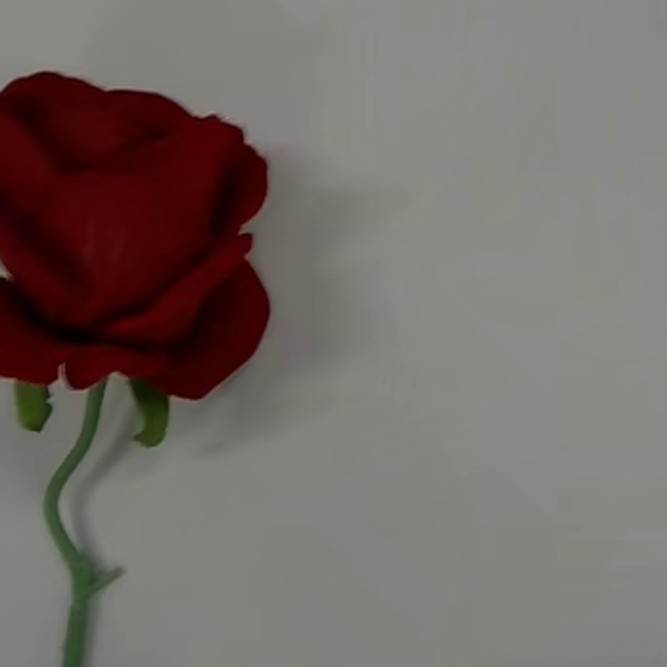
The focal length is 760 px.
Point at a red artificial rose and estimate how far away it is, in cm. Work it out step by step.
Location: (102, 232)
Edge pixels: (106, 91), (106, 374)
Apparent size = 374 - 91 = 283 px
Actual size ≈ 6.5 cm
Depth = focal length * actual size / apparent size = 760 * 6.5 / 283 = 17.5 cm
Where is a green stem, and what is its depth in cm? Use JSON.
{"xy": [87, 581], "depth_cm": 23.4}
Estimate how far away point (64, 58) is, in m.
0.23
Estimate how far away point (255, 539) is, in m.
0.23
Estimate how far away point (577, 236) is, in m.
0.22
